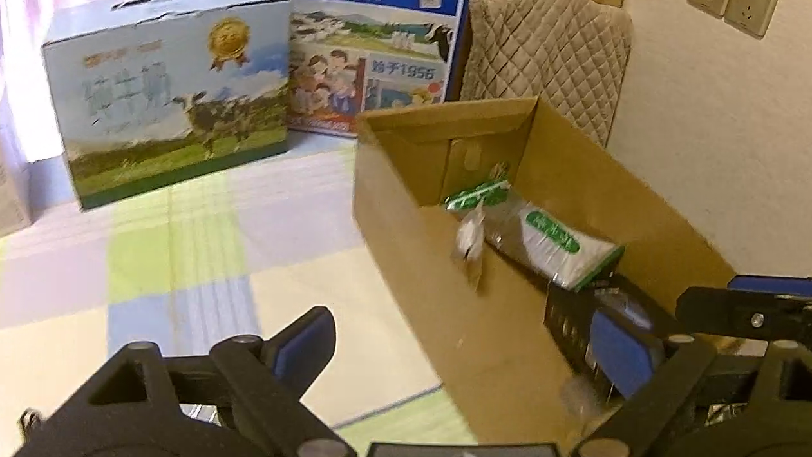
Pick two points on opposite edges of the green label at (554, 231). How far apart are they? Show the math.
Actual size ≈ 6.3 cm
Edge pixels: (528, 212), (579, 249)
Size in pixels = √((579 − 528)² + (249 − 212)²) = 63 px
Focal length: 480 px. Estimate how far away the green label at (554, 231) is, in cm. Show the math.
Distance from the camera = focal length × actual size ÷ size in pixels = 480 × 6.3 ÷ 63 = 48.0 cm
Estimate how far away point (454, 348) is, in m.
0.330
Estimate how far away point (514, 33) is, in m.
0.722
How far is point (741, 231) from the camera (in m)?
0.780
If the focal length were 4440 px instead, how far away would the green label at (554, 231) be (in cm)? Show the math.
Distance from the camera = focal length × actual size ÷ size in pixels = 4440 × 6.3 ÷ 63 = 444.0 cm
